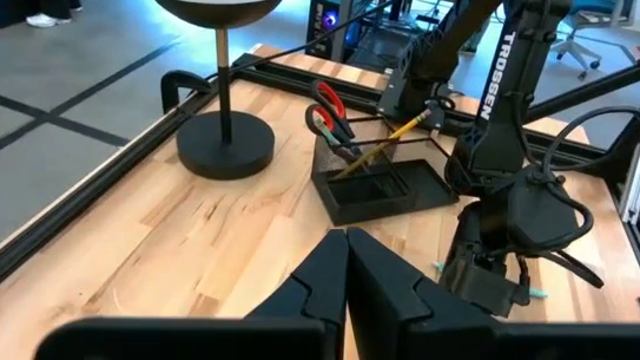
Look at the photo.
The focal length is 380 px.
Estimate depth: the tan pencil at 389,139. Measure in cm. approximately 53.6 centimetres
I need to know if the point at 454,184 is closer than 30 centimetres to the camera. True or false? false
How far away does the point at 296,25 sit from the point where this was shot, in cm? approximately 334.5 centimetres
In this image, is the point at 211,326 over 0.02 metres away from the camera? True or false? true
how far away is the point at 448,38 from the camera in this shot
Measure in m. approximately 0.589 metres
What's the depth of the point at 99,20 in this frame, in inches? approximately 119.6 inches
